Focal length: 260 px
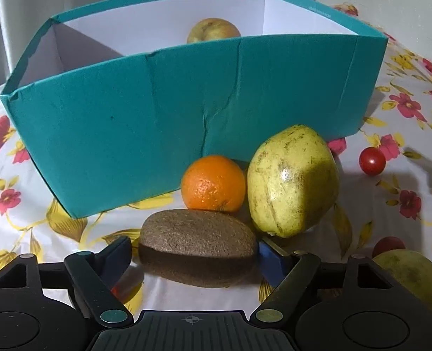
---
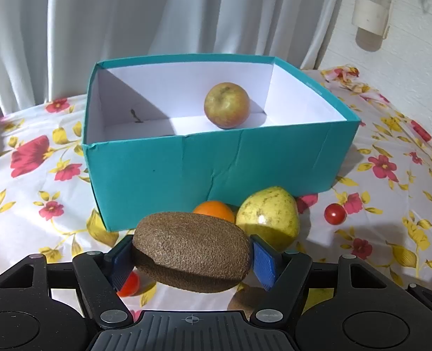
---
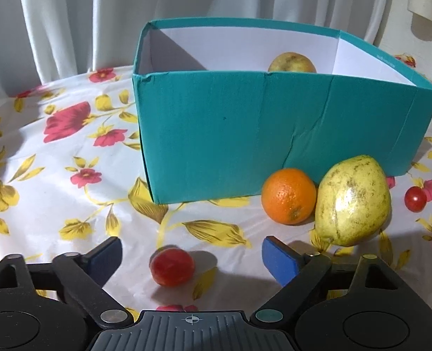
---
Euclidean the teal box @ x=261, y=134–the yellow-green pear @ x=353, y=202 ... 7.8cm
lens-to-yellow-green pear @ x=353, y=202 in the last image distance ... 16.0cm
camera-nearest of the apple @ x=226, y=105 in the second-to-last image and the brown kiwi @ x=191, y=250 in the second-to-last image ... the brown kiwi
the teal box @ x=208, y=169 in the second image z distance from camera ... 22.7cm
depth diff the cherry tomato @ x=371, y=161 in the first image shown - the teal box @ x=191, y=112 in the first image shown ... 5.5cm
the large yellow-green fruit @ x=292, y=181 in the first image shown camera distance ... 14.1cm
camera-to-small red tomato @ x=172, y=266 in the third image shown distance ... 15.0cm
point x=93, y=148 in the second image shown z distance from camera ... 17.9cm
